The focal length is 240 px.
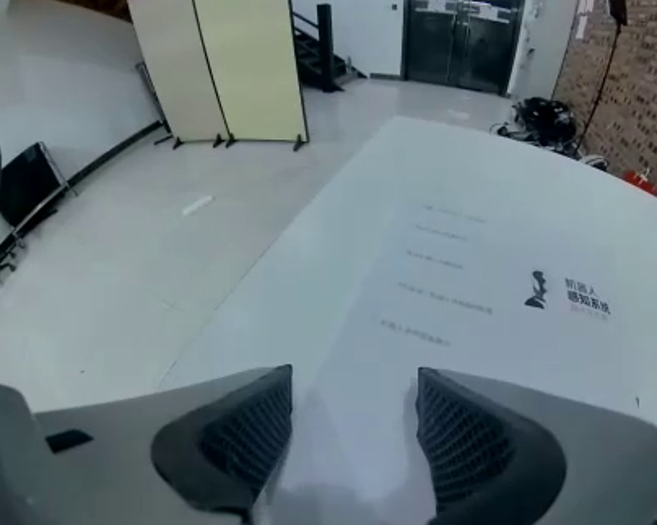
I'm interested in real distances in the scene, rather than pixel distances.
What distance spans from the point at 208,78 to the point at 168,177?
3.226 ft

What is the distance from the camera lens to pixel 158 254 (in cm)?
135.5

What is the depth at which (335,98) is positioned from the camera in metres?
3.095

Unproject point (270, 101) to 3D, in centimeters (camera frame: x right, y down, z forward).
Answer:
(-51.8, -136.4, 185.0)

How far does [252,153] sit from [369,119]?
1317mm

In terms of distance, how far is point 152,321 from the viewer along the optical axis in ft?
3.496

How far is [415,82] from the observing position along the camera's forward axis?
146.12 inches

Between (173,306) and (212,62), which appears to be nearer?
(173,306)

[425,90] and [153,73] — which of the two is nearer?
[153,73]

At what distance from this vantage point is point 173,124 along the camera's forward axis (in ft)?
7.793

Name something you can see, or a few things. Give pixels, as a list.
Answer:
- book [517,332]

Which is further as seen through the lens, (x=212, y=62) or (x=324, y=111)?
(x=324, y=111)

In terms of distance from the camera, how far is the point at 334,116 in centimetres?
254.7

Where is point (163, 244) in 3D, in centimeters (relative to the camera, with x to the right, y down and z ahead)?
(-103.6, -10.4, 140.5)

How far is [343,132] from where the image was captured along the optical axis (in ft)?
7.237

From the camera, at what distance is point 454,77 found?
335.0 centimetres

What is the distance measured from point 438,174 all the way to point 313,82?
4.262m

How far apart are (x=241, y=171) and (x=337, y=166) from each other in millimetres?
777
